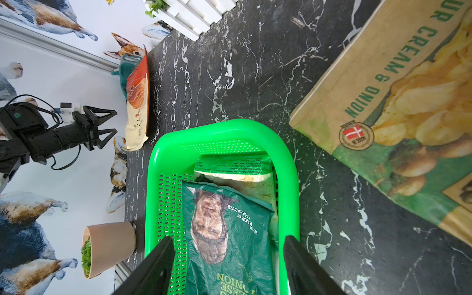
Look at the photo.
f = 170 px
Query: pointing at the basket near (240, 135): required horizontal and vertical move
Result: 1.1 centimetres to the right; 1.9 centimetres up
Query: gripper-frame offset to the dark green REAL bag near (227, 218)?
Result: 0.5 centimetres to the left; 11.0 centimetres down; 11.7 centimetres forward
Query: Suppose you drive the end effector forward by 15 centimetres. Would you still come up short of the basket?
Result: Nope
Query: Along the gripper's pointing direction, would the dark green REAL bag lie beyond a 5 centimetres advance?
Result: Yep
